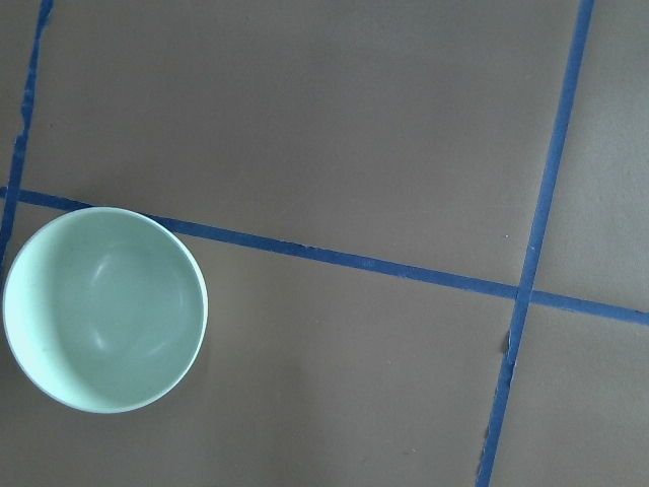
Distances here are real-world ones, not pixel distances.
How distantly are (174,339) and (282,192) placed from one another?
0.443ft

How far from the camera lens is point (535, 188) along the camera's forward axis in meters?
0.351

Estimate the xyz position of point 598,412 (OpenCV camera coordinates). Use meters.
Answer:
(0.207, 0.129, 0.355)

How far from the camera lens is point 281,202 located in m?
0.356

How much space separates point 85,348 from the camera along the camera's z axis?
345 millimetres

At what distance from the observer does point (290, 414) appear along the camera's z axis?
14.20 inches

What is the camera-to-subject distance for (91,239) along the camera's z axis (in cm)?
33.4

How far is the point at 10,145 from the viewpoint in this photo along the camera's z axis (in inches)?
14.17

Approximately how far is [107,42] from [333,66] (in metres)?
0.172

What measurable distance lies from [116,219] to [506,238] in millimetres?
279

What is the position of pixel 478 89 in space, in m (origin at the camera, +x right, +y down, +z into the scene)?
(0.114, -0.114, 0.350)

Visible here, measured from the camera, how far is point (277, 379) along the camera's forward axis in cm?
36.0

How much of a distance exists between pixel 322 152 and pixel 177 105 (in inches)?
4.56

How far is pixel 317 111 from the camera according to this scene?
353 mm

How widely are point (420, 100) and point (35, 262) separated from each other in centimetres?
29.5

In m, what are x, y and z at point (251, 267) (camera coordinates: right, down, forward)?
(-0.056, 0.019, 0.359)

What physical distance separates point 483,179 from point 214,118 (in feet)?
0.682

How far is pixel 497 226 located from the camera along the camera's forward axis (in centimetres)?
35.3
